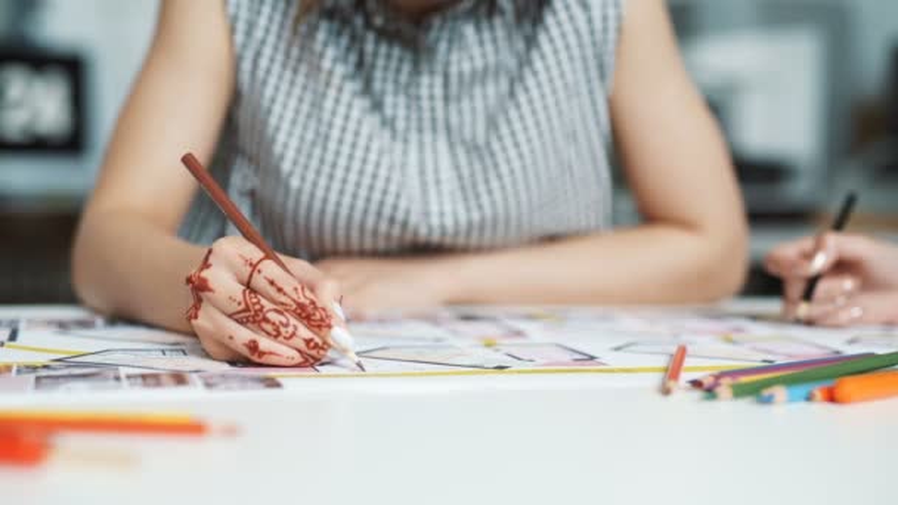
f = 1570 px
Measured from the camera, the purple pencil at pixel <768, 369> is 94cm away.
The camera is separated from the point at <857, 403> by 91cm.
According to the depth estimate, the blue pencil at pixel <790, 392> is 90cm from the camera.
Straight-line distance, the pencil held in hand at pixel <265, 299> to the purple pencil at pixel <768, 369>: 31cm.
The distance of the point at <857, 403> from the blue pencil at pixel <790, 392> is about 4cm.
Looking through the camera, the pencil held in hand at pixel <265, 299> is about 98cm away.
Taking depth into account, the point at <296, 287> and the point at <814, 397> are 32cm apart.
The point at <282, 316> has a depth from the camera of 97cm.
